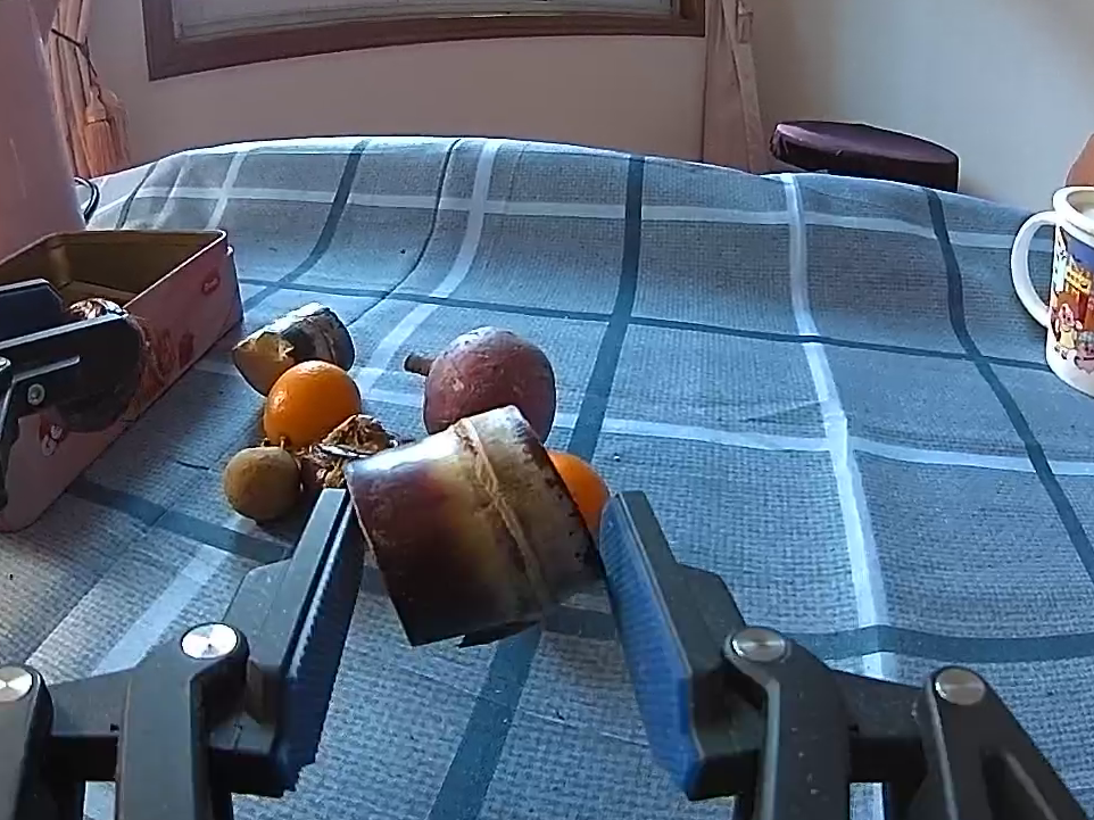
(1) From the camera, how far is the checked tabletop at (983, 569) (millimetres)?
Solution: Approximately 184 millimetres.
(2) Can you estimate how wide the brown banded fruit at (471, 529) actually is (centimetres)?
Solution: Looks like 3.3 centimetres.
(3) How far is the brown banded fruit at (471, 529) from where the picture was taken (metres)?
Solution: The depth is 0.106 metres.
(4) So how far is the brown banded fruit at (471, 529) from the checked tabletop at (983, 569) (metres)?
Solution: I'd say 0.199 metres.
